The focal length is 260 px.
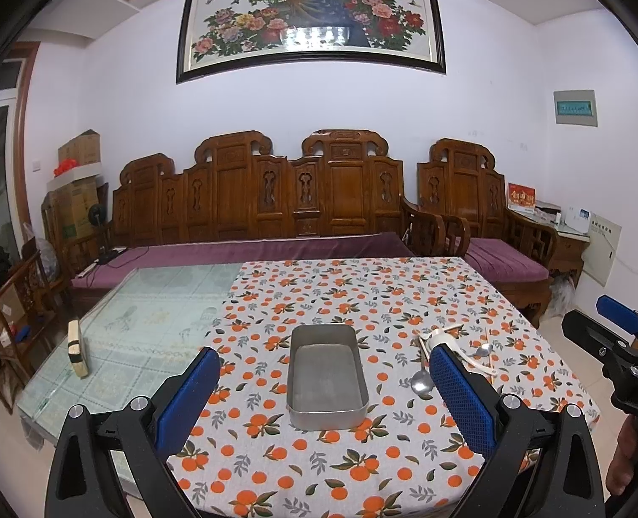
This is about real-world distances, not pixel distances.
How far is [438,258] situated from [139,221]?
187.9 cm

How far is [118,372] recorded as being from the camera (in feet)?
1.357

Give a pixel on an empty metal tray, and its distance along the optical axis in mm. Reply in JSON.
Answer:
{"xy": [327, 380], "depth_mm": 428}

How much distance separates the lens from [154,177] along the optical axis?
1.493 m

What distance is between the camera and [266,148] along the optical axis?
1.470 meters

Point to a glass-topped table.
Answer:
(148,326)

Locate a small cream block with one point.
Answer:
(77, 349)

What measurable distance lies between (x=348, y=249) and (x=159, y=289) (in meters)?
0.899

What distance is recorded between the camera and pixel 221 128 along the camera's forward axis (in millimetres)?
1442

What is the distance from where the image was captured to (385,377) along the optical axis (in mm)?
429

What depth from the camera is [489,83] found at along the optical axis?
4.109 feet

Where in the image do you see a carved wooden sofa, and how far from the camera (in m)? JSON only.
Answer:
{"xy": [262, 208], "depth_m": 1.529}

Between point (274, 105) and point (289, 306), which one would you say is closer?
point (289, 306)

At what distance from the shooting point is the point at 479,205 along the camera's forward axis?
58.71 inches

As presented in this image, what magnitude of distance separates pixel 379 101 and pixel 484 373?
61.46 inches

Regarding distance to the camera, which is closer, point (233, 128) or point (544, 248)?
point (544, 248)

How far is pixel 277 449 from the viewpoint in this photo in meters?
0.299

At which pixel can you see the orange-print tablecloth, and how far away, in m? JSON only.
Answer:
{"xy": [325, 465], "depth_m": 0.277}

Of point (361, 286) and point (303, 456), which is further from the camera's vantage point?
point (361, 286)

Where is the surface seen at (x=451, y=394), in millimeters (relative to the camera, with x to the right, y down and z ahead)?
(54, 54, 85)

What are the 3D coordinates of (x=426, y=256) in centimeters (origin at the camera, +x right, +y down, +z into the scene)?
(49.8, -1.8, 112.8)

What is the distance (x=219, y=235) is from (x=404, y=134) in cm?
133.1
